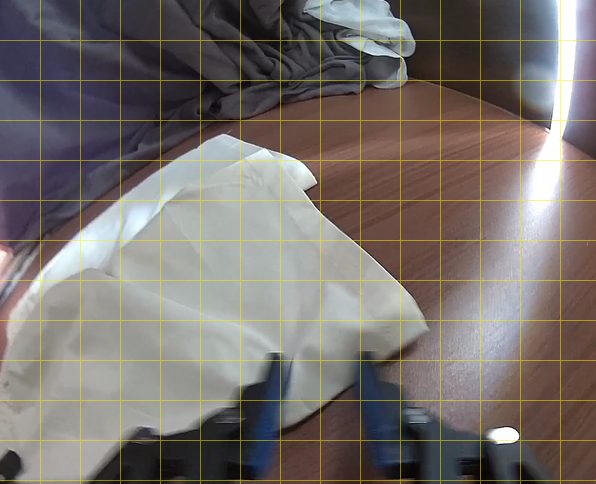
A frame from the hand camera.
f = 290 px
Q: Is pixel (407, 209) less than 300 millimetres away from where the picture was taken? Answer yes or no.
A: yes
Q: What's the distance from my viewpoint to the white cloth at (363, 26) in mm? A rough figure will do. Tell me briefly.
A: Roughly 311 millimetres from the viewpoint.
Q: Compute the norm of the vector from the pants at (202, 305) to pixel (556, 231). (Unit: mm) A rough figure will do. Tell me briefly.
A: Close to 216 millimetres.
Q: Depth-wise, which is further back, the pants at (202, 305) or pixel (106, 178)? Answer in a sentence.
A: Pixel (106, 178) lies farther out.
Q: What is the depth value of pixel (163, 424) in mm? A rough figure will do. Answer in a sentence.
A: I'd say 104 millimetres.
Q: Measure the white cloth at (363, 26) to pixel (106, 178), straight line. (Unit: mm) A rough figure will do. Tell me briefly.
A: Roughly 424 millimetres in a straight line.
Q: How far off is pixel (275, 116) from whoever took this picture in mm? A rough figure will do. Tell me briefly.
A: Depth: 368 millimetres.
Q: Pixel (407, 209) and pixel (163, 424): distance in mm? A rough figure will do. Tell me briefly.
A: 187 millimetres or so.
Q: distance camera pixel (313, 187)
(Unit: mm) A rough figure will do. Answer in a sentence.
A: It's about 228 millimetres away.
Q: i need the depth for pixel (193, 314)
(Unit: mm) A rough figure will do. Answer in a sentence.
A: Pixel (193, 314) sits about 130 millimetres away.
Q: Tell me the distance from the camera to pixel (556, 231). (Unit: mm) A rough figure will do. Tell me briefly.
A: About 134 millimetres from the camera.
